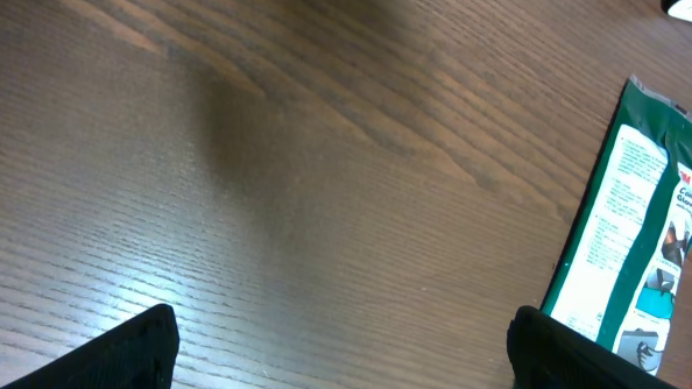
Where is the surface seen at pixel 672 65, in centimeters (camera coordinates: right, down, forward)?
(29.1, -11.5, 33.6)

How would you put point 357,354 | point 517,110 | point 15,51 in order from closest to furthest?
1. point 15,51
2. point 357,354
3. point 517,110

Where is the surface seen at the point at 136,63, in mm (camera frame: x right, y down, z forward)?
(-116, -73, 207)

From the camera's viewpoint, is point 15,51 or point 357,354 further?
point 357,354

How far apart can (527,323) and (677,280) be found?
1.171 feet

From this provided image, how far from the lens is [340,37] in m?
0.241

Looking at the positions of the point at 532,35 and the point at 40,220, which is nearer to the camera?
the point at 40,220

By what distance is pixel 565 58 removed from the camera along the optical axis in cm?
29.9

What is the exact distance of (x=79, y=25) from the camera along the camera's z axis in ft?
0.646

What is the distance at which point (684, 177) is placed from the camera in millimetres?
336

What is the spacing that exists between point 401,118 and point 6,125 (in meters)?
0.223

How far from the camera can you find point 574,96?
0.304 meters

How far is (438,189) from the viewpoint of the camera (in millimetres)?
270

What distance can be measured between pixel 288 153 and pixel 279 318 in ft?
0.344

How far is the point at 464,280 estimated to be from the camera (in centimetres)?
28.1

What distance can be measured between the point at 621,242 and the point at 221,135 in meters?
0.326

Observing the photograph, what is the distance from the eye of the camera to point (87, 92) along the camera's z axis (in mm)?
200

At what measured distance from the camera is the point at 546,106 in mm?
295

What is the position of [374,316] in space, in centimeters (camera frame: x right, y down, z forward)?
(2.0, 8.4, 26.1)

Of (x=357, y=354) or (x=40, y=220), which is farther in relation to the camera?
(x=357, y=354)

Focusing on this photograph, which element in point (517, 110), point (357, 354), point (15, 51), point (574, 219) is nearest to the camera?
point (15, 51)

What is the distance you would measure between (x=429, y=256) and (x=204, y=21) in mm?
209

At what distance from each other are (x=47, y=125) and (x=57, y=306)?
9.8 centimetres
